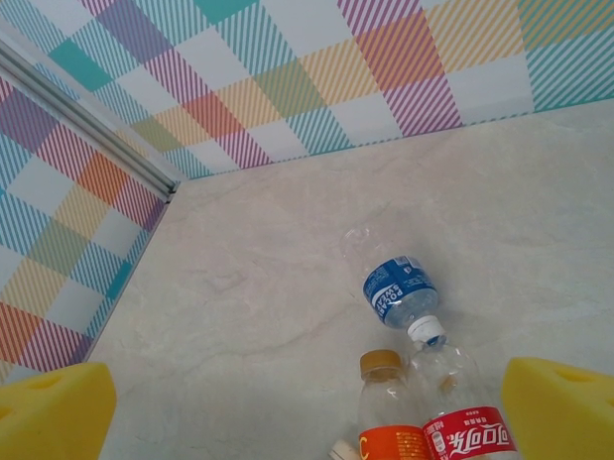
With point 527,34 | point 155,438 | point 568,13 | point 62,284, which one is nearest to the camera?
point 568,13

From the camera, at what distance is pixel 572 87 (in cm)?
45.7

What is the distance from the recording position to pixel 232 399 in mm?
486

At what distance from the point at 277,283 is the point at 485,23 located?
0.40 m

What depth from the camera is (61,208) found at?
761mm

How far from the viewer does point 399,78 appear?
20.28 inches

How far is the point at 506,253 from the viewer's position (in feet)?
1.33

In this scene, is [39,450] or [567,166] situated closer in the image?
[39,450]

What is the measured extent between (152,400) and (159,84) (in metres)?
0.51

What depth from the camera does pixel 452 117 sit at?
54.1 centimetres

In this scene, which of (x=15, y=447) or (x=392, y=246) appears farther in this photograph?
(x=392, y=246)

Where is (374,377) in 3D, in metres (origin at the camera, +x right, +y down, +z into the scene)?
(0.064, 0.141, 0.371)

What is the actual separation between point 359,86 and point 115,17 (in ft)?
1.21

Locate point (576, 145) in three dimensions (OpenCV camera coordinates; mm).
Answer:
(295, -93, 429)

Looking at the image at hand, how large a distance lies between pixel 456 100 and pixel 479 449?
0.41 metres

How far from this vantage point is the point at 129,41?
591 mm

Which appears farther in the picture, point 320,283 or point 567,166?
point 320,283

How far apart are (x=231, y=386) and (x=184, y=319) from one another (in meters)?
0.17

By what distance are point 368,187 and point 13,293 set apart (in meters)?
0.66

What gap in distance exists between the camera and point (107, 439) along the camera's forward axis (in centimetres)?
56.4

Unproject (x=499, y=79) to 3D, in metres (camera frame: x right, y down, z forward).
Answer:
(0.233, -0.182, 0.475)

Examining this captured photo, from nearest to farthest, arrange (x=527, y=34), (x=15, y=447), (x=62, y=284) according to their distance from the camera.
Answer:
(x=15, y=447) → (x=527, y=34) → (x=62, y=284)

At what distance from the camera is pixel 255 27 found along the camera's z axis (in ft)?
1.67
